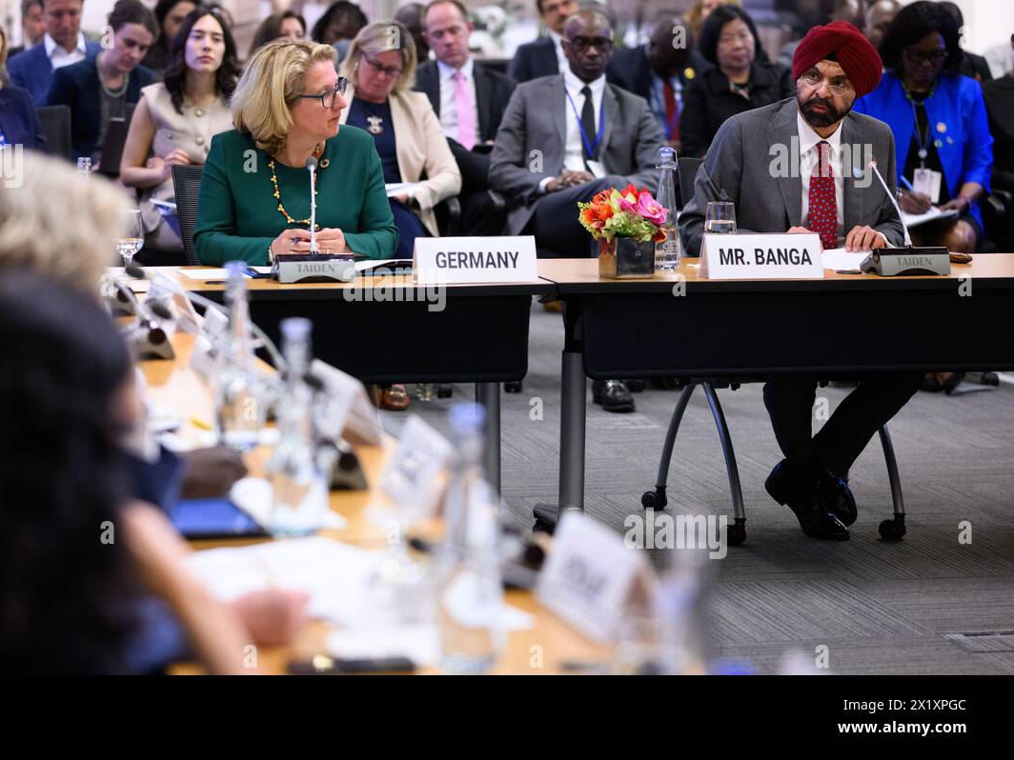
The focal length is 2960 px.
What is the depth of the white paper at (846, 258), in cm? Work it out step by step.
Edge pixels: (822, 254), (871, 254)
True span ≈ 12.4 cm
Apparent span = 871 − 822 = 49 px
Distance = focal length × true span / apparent span = 2960 × 12.4 / 49 = 749.1 cm
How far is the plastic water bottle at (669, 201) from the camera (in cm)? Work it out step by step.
Edge pixels: (668, 145), (668, 272)
True span ≈ 32.6 cm
Apparent span = 272 − 145 = 127 px
Distance = focal length × true span / apparent span = 2960 × 32.6 / 127 = 759.8 cm
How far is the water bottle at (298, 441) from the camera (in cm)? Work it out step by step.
Edge pixels: (291, 317), (298, 537)
True span ≈ 26.2 cm
Apparent span = √((298 − 291)² + (537 − 317)²) = 220 px
Distance = focal length × true span / apparent span = 2960 × 26.2 / 220 = 352.5 cm
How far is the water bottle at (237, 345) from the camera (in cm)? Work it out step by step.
Edge pixels: (228, 265), (243, 452)
True span ≈ 27.6 cm
Apparent span = √((243 − 228)² + (452 − 265)²) = 188 px
Distance = focal length × true span / apparent span = 2960 × 27.6 / 188 = 434.6 cm
